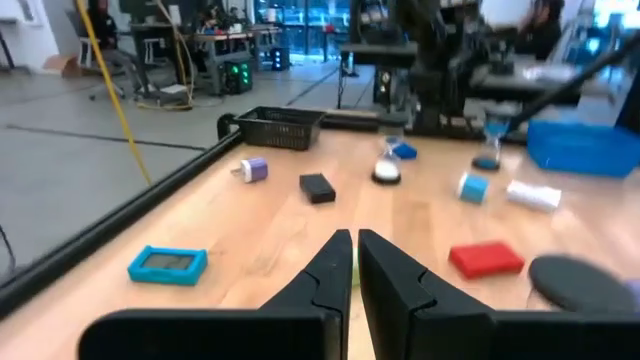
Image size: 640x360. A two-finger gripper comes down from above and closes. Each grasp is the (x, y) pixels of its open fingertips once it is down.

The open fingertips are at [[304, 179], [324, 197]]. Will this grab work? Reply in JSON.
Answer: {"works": false, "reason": "finger_hits_object"}

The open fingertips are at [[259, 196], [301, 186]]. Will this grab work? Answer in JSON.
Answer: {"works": false, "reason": "finger_hits_object"}

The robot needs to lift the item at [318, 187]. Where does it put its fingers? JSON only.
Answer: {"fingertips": [[293, 197], [336, 185]]}

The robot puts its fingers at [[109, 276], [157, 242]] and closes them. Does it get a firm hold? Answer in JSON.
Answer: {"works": false, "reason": "misses"}

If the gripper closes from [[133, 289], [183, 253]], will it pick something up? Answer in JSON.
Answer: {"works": true}

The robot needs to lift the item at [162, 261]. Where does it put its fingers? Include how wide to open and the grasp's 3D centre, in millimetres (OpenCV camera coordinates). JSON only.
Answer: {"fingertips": [[146, 302], [194, 245]], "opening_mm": 80, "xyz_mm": [-142, 83, 307]}

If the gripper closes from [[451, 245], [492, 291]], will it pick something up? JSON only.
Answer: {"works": true}

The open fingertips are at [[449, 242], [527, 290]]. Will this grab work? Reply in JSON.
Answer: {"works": true}

